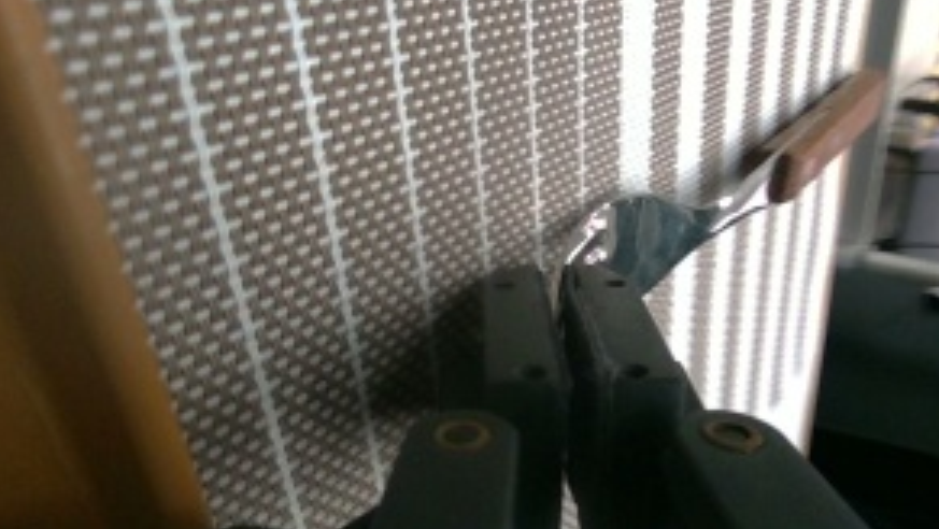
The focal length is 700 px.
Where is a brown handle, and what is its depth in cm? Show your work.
Location: (814, 140)
Edge pixels: (805, 113), (839, 152)
Span in the image = √((839 - 805)² + (152 - 113)²) = 52 px
Physical span ≈ 1.3 cm
Depth = focal length · physical span / span in the image = 700 · 1.3 / 52 = 17.5 cm
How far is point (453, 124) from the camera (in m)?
0.084
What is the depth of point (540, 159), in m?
0.100
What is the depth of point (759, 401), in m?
0.233
